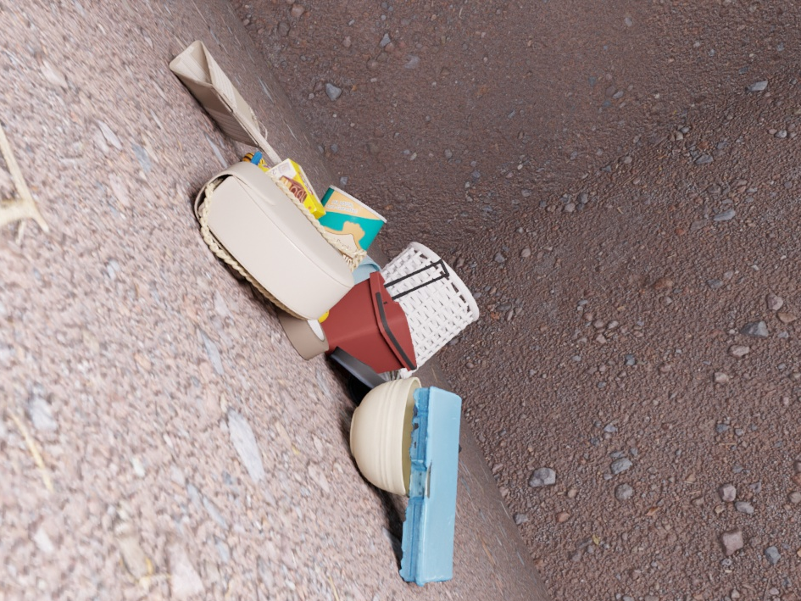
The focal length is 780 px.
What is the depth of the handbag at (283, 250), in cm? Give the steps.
Edge pixels: (209, 180), (334, 305)
True span: about 21.4 cm
Span in pixels = sqrt((334 - 209)^2 + (305 - 180)^2) = 177 px
Depth = focal length * true span / span in pixels = 780 * 21.4 / 177 = 94.3 cm
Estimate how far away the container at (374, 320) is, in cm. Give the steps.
Edge pixels: (362, 280), (416, 369)
True span: about 15.8 cm
Span in pixels = sqrt((416 - 362)^2 + (369 - 280)^2) = 104 px
Depth = focal length * true span / span in pixels = 780 * 15.8 / 104 = 118.5 cm
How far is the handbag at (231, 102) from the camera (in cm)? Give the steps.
Edge pixels: (183, 50), (279, 162)
True span: about 22.4 cm
Span in pixels = sqrt((279 - 183)^2 + (162 - 50)^2) = 148 px
Depth = focal length * true span / span in pixels = 780 * 22.4 / 148 = 118.1 cm
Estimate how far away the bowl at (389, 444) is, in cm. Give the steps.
Edge pixels: (397, 379), (384, 491)
True span: about 14.3 cm
Span in pixels = sqrt((397 - 384)^2 + (491 - 379)^2) = 113 px
Depth = focal length * true span / span in pixels = 780 * 14.3 / 113 = 98.7 cm
